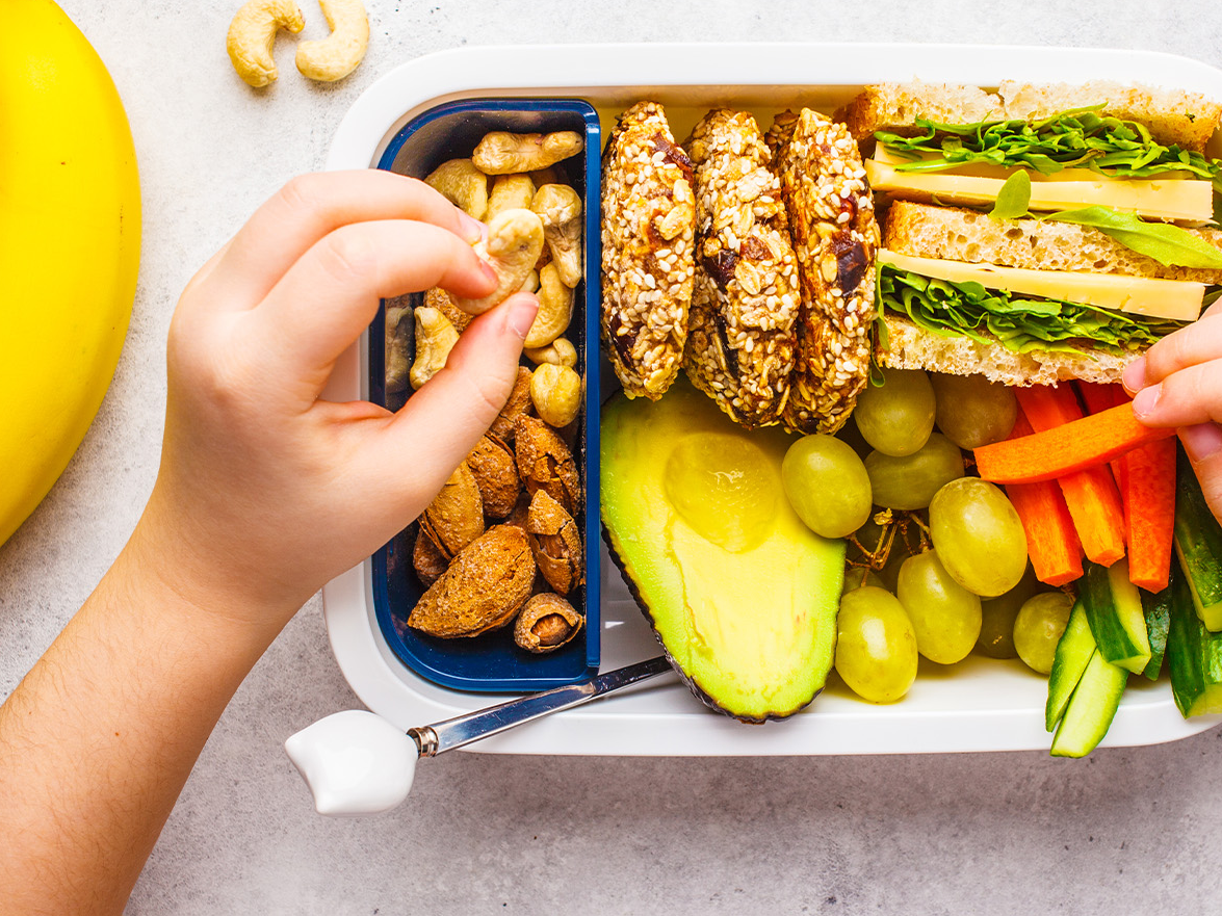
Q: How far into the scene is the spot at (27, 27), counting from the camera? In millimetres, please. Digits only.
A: 286
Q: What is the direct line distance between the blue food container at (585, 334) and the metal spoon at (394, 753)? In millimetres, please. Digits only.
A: 96
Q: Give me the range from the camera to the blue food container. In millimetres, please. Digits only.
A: 260
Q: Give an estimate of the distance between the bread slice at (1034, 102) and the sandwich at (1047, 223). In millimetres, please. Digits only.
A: 27
